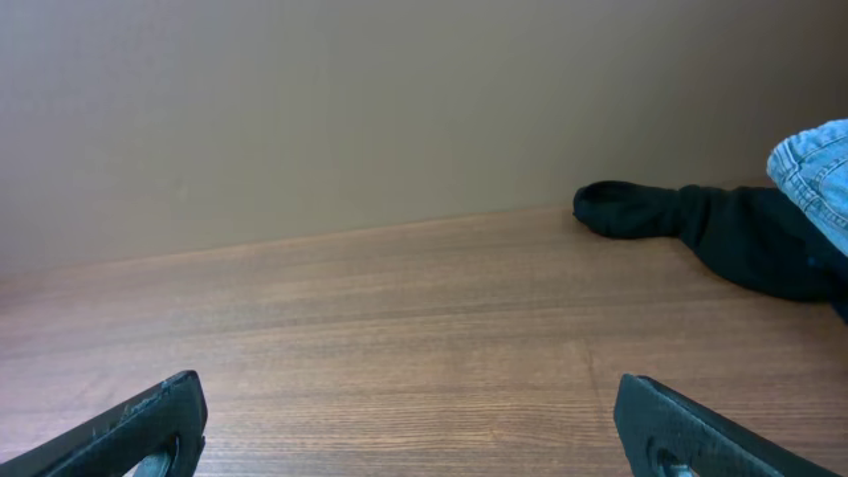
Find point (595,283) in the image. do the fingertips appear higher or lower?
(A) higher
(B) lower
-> (B) lower
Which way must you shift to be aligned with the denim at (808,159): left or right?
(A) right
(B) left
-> (A) right
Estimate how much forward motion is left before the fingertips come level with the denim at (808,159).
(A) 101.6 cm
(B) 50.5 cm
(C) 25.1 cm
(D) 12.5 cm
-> (C) 25.1 cm
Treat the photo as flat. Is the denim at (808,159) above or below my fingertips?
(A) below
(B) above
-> (B) above
